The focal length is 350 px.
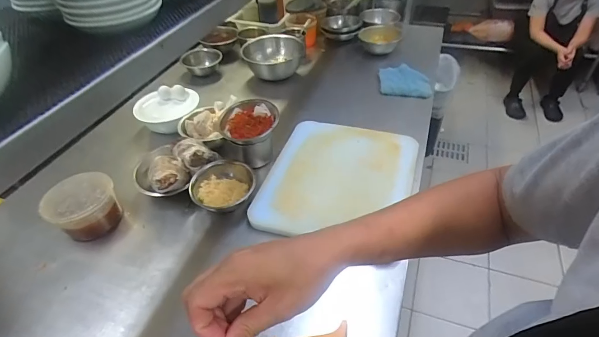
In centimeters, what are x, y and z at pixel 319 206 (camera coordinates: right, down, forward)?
(4.9, 9.5, 86.2)

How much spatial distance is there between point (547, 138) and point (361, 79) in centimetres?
161.7

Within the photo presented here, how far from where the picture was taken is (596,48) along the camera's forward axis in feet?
6.502

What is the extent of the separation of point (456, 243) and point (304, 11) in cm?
137.2

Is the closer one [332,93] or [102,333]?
[102,333]

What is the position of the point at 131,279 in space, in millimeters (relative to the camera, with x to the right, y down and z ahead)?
(-346, 229, 715)

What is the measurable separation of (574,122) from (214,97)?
2250 mm

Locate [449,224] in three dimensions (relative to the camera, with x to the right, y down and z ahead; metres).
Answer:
(0.165, 0.061, 0.380)

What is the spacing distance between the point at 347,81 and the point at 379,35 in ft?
0.881

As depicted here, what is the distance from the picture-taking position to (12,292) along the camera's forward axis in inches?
27.55

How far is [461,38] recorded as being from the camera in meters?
2.366

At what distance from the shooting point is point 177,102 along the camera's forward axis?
1.073 metres

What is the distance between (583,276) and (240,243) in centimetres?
63.2

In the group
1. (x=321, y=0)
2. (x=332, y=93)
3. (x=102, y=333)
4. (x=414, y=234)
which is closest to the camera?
(x=414, y=234)

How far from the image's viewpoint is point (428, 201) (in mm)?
383

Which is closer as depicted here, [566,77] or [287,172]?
[287,172]

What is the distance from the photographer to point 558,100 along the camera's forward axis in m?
2.156

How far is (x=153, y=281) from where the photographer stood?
710 mm

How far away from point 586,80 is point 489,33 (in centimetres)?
63.6

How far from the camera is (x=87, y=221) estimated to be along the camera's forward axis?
75.2 cm

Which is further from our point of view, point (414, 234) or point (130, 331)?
point (130, 331)

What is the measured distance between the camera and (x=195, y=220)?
806 millimetres

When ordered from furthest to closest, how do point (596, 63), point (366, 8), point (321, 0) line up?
point (596, 63), point (321, 0), point (366, 8)
